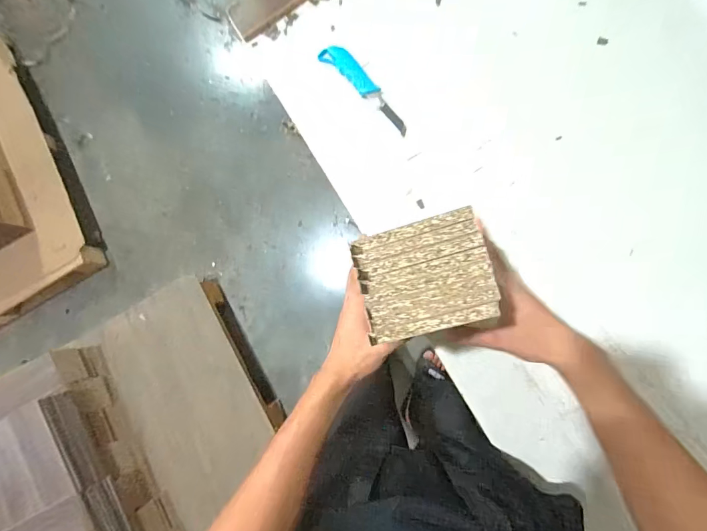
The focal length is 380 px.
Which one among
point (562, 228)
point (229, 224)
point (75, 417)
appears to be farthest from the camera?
point (229, 224)

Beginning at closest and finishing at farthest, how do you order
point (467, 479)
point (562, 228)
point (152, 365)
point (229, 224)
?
point (467, 479) < point (562, 228) < point (152, 365) < point (229, 224)

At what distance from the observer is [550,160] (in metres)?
0.625

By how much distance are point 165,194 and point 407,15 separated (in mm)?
1309

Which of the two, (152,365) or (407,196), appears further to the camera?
(152,365)

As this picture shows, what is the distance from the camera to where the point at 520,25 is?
635 millimetres

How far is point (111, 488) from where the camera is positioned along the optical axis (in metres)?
1.160

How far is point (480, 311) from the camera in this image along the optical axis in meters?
0.329

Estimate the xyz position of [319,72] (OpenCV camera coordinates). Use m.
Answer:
(-0.062, -0.346, 0.676)

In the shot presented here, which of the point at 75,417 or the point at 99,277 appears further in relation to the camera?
the point at 99,277

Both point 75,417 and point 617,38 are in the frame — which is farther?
point 75,417

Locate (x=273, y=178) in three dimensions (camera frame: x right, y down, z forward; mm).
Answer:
(-321, -348, 1517)

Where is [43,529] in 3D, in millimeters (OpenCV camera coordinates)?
(-863, 735, 1048)

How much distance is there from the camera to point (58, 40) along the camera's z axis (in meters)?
1.748

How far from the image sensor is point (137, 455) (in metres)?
1.252

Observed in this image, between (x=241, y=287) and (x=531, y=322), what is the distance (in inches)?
49.48

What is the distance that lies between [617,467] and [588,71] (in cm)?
59.0

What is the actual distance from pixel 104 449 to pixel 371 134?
1.307 m

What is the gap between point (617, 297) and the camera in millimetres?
587

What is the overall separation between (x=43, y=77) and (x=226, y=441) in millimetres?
1836

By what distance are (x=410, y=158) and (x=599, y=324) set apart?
0.402m

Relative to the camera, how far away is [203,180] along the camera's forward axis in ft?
5.167

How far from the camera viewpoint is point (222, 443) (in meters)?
1.310
